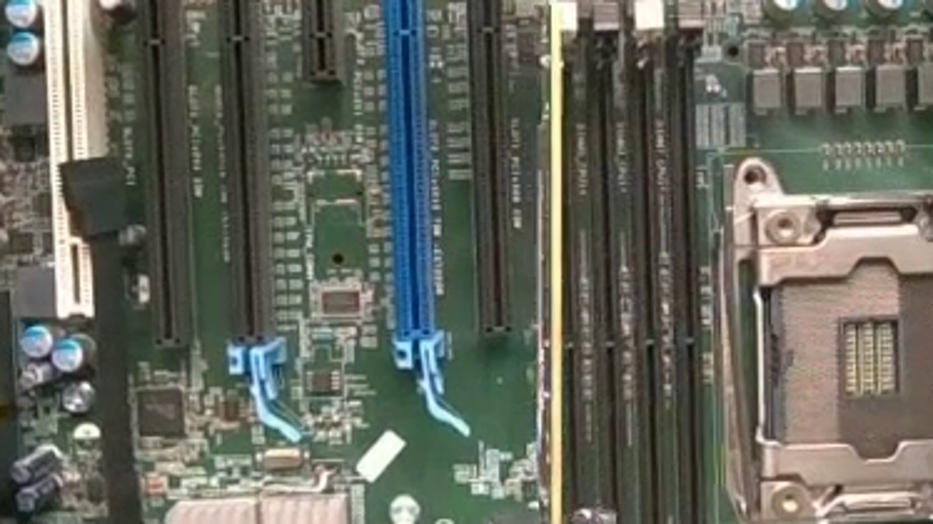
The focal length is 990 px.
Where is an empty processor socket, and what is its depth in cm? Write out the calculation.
Location: (871, 353)
Opposite edges: (862, 196), (874, 523)
Size in the image = sqrt((874 - 862)^2 + (523 - 196)^2) = 327 px
Real size: about 8.3 cm
Depth = focal length * real size / size in the image = 990 * 8.3 / 327 = 25.1 cm
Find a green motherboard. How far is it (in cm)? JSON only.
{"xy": [315, 430], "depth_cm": 25.1}
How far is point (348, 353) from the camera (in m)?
0.251
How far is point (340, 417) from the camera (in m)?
0.251
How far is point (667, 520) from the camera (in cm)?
25.0
